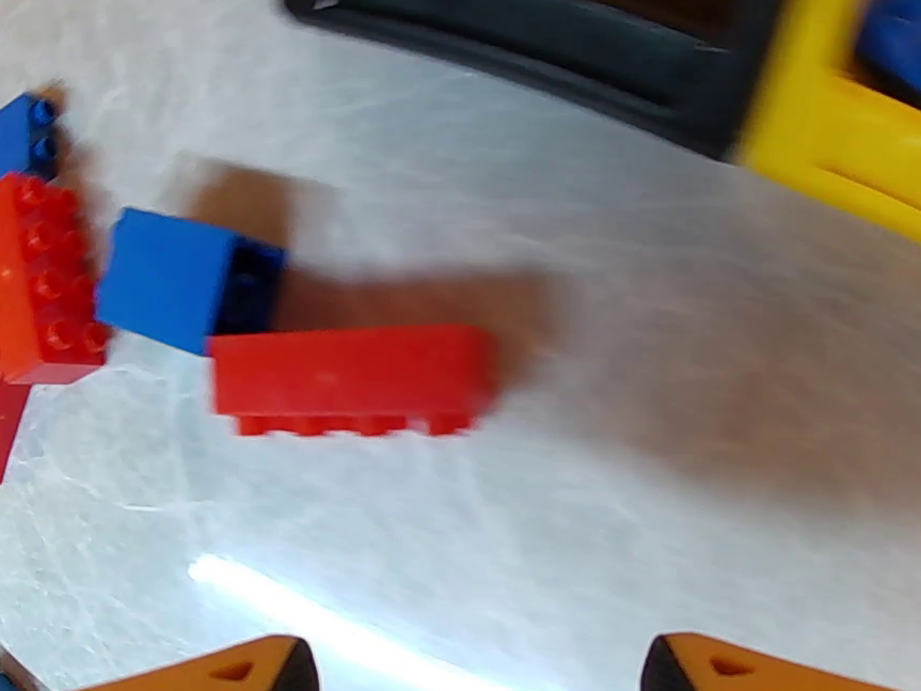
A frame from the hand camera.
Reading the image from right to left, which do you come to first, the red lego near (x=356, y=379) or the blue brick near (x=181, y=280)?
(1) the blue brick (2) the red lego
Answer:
(2) the red lego
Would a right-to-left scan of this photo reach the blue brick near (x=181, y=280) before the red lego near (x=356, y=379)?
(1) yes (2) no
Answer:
(2) no
